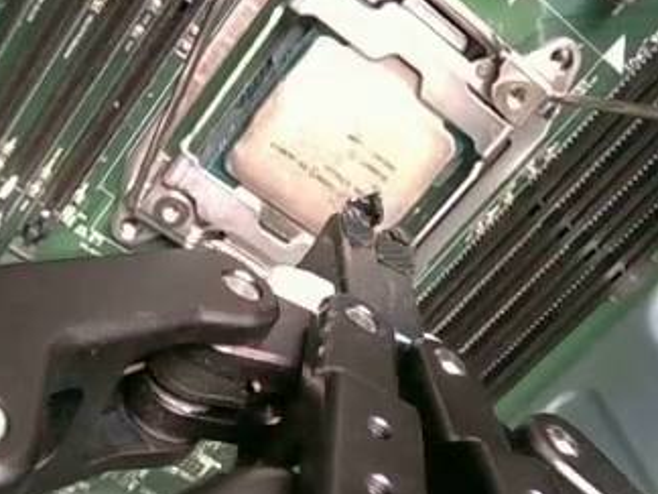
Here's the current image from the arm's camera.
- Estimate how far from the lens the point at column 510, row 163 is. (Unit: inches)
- 7.8in
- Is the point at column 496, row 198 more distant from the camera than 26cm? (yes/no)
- no
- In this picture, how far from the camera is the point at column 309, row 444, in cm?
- 9.0cm
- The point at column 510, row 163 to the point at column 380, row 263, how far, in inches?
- 2.4in
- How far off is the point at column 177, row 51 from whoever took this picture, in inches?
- 7.1in
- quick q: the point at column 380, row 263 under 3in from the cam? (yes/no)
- no
